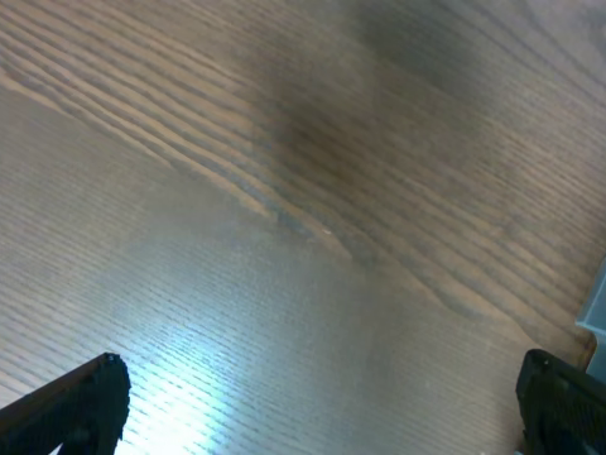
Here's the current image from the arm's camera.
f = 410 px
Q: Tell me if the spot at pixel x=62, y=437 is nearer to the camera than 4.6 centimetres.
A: no
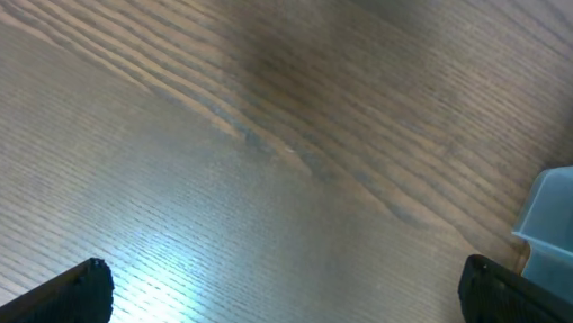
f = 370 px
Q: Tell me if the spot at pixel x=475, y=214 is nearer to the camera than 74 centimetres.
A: yes
